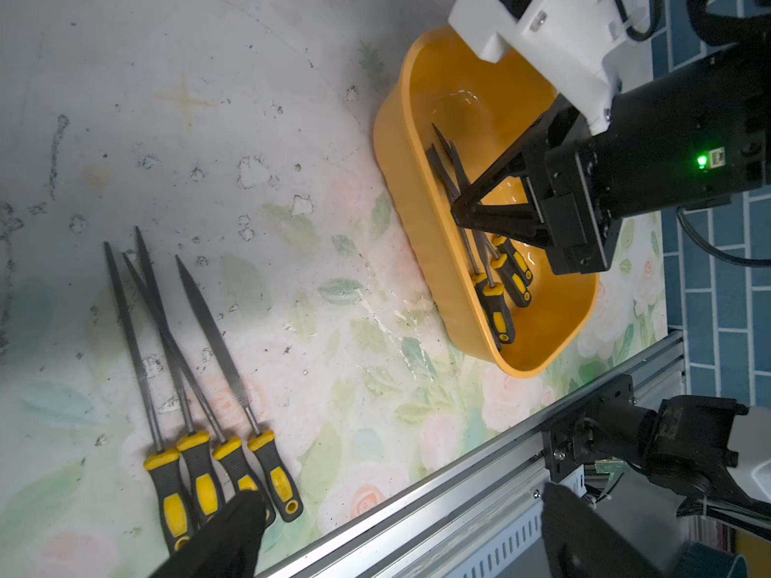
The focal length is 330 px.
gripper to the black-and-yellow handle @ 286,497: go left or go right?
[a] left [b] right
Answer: a
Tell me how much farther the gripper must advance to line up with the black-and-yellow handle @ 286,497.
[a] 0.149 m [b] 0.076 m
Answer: b
